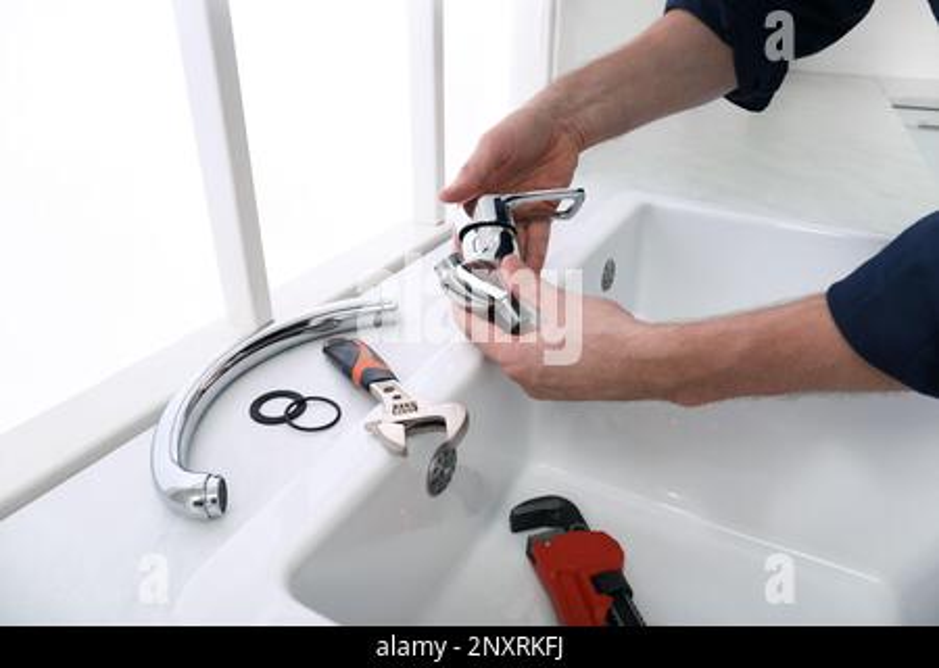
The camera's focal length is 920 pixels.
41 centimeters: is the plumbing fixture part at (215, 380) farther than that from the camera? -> Yes.
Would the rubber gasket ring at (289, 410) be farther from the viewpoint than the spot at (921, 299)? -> Yes.
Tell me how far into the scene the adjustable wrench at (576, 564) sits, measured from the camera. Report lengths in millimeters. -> Close to 718 millimeters.
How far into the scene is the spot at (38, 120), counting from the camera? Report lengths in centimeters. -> Looks like 69.4 centimeters.
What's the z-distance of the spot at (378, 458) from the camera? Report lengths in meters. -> Depth: 0.611 meters.
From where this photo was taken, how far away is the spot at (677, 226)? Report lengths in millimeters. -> About 1020 millimeters.
